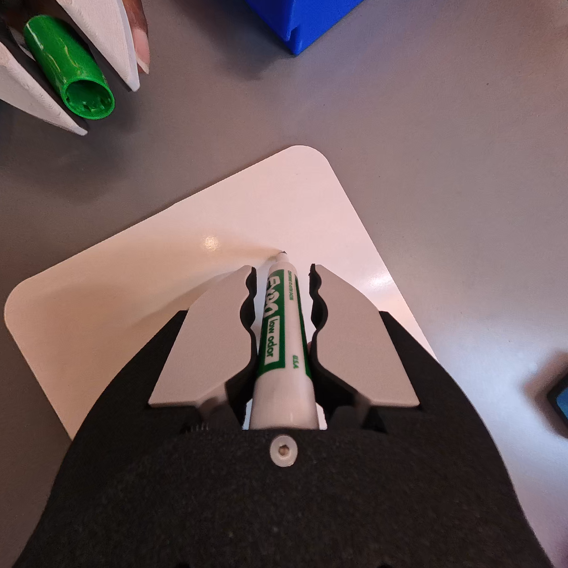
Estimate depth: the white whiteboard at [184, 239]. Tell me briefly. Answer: Around 159 millimetres.
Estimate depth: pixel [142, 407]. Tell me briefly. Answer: Around 61 millimetres.
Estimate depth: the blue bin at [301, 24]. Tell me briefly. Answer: Around 147 millimetres.
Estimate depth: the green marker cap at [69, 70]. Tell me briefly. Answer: Around 77 millimetres.
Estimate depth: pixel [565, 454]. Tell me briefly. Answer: Around 177 millimetres.
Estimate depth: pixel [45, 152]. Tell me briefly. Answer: Around 154 millimetres.
